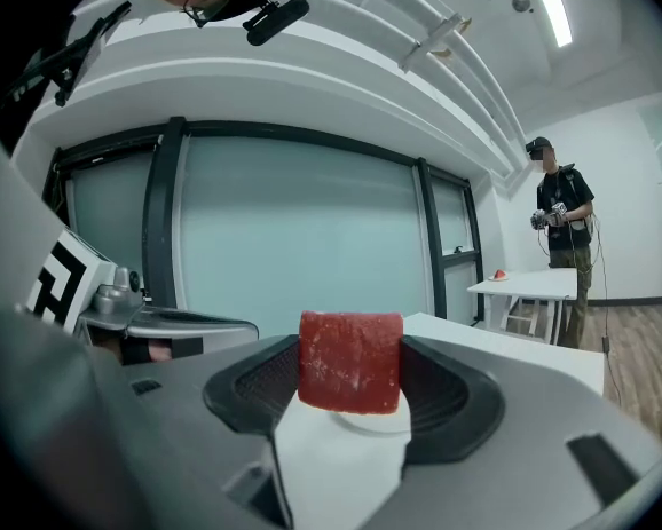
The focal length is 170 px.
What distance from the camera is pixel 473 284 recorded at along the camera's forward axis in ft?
5.461

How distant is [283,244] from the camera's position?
0.857 meters

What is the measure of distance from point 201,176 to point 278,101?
1.688 feet

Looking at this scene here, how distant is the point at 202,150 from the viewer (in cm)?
67.2

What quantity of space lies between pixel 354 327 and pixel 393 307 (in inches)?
45.65

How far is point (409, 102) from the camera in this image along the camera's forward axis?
775mm

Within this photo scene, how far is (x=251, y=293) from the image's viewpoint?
802 millimetres

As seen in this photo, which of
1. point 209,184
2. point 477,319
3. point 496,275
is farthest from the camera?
point 477,319

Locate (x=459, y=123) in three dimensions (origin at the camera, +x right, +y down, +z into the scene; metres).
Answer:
(1.010, -1.132, 0.906)

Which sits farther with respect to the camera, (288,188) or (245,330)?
(288,188)

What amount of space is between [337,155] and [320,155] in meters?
0.118

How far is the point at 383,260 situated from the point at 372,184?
51.9 centimetres

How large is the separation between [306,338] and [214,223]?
0.845 meters

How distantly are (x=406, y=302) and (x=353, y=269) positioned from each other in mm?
526

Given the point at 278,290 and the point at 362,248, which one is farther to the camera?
the point at 362,248

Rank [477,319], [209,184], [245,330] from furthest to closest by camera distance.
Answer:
[477,319], [209,184], [245,330]

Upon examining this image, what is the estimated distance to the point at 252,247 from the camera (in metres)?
0.799

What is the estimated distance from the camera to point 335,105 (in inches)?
26.12

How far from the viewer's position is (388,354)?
9.9cm

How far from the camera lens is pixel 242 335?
0.134 m

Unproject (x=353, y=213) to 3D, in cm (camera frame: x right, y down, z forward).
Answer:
(13.4, -31.4, 101.7)

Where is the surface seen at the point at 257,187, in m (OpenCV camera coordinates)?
(-0.378, -0.386, 0.797)
